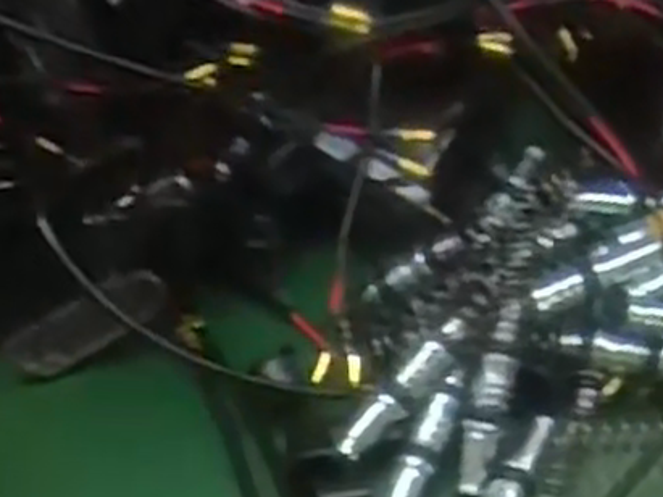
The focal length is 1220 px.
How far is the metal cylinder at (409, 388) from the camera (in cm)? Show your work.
Edge pixels: (465, 322), (343, 455)
Physical span ≈ 5.1 cm
Span in the image = √((465 - 343)² + (455 - 322)²) = 180 px
Depth = focal length × physical span / span in the image = 1220 × 5.1 / 180 = 34.6 cm
